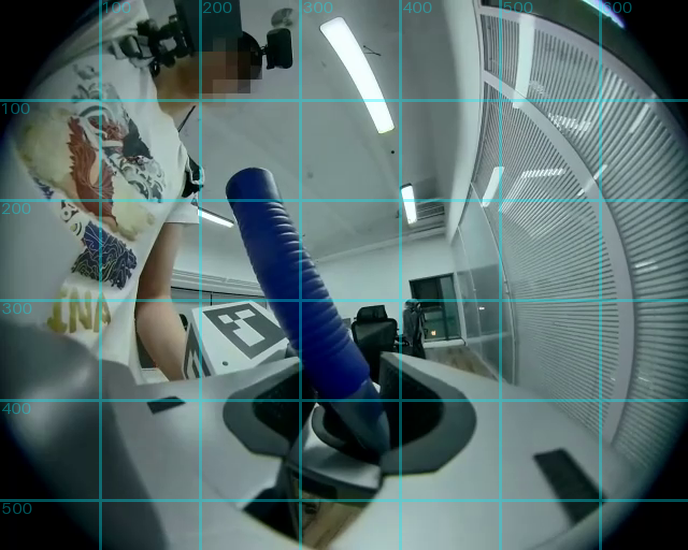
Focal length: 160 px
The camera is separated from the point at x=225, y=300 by 12.5 ft.
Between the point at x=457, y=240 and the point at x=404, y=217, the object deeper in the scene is the point at x=404, y=217.
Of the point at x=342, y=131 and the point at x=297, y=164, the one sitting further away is the point at x=297, y=164.
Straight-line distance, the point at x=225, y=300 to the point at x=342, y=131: 15.4 ft.
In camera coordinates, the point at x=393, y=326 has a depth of 5.3 ft.
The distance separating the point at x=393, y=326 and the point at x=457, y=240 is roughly 8.4 ft.
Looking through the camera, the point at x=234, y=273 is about 12.6 ft away.
